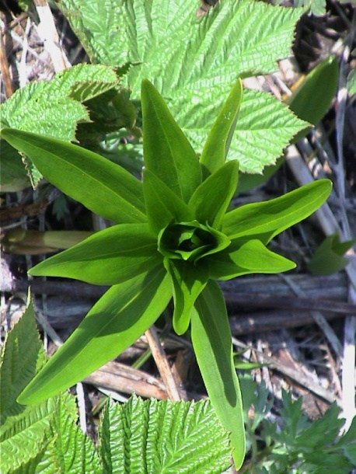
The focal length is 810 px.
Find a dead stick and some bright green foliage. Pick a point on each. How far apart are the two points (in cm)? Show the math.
Dead stick: at (162, 364), depth ≈ 43.5 cm
Bright green foliage: at (162, 437), depth ≈ 35.1 cm
Gap in the image plane ≈ 1.9 cm
Depth gap = 43.5 − 35.1 = 8.4 cm
Distance = √(gap in the image plane² + depth gap²) = √(1.9² + 8.4²) = 8.6 cm
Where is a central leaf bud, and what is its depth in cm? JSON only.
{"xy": [190, 241], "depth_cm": 36.3}
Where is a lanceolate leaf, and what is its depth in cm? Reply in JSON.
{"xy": [219, 364], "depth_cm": 36.2}
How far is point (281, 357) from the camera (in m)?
0.497
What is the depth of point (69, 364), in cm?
34.4
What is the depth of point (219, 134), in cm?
35.7
